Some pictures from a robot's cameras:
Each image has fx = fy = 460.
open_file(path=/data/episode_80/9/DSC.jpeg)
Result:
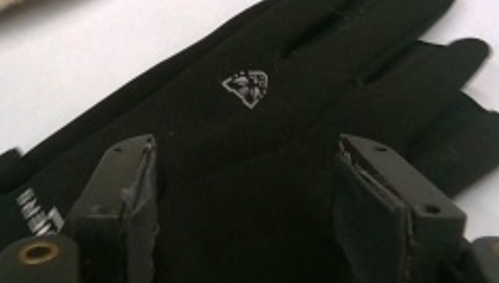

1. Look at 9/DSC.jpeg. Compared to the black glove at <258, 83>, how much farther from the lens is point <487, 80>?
0.023 m.
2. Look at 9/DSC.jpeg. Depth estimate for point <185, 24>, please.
0.189 m.
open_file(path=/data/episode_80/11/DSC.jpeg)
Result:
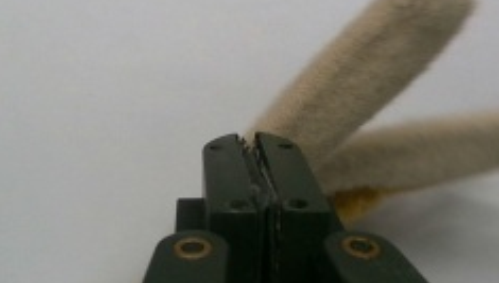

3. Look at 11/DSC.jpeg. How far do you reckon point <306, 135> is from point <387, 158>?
0.047 m.
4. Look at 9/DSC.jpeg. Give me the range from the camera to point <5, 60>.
0.179 m.
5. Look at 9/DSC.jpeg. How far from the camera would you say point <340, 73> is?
0.153 m.
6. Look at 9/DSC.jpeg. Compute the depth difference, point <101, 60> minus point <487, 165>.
0.033 m.
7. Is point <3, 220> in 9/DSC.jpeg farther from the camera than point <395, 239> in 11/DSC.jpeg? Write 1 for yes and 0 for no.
0
